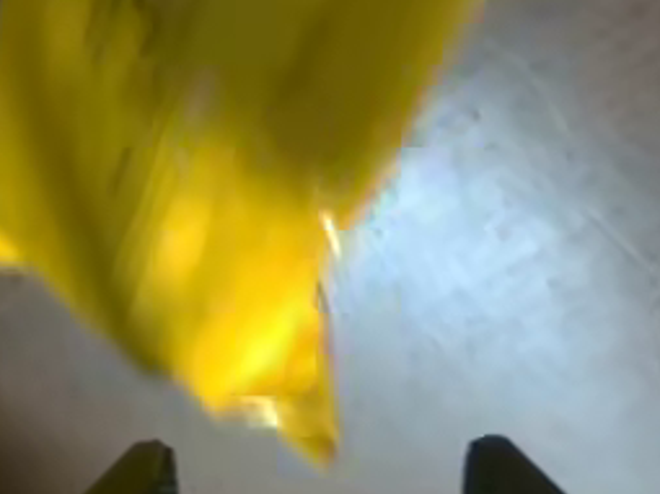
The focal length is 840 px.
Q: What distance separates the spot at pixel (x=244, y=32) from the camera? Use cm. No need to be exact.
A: 7
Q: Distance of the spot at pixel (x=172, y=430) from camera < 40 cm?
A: yes
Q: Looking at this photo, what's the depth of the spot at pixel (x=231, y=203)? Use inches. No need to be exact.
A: 3
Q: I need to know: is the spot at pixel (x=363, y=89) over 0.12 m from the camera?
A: no
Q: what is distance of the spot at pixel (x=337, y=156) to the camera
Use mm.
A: 74
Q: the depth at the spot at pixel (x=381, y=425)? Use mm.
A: 156
